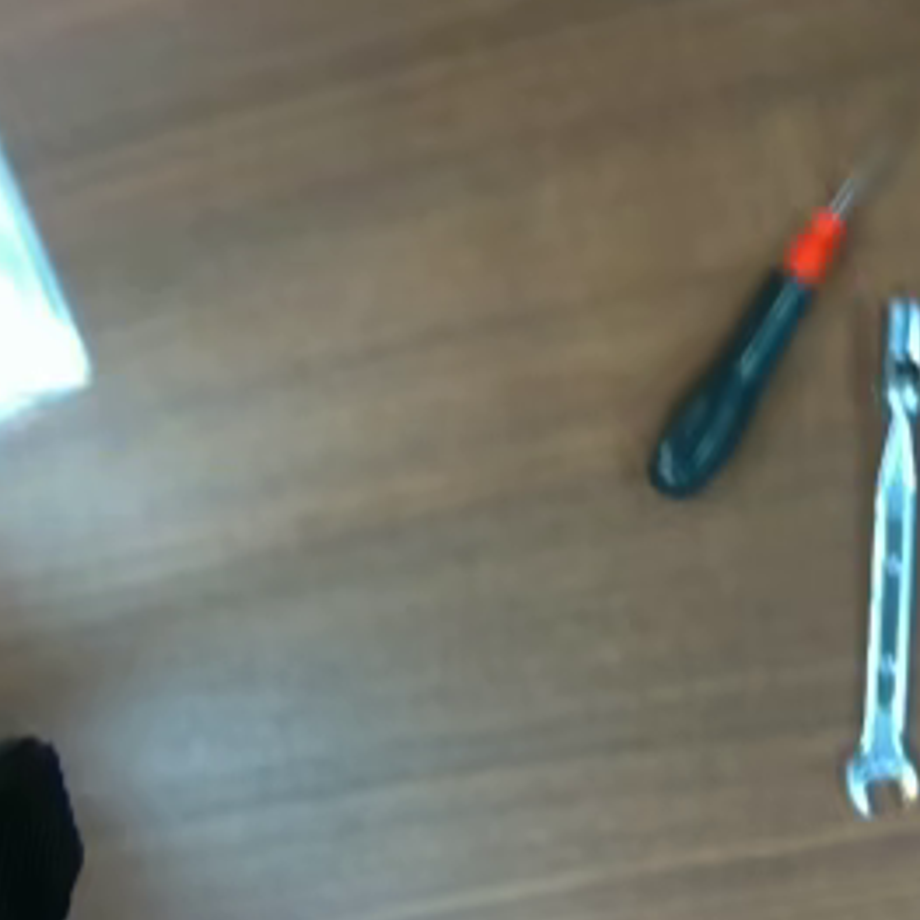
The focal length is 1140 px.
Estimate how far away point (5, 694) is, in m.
0.373
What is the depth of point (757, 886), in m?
0.328
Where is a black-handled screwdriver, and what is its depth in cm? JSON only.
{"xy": [732, 372], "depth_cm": 33.9}
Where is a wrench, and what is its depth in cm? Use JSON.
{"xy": [890, 561], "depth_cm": 33.7}
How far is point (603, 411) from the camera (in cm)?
36.0
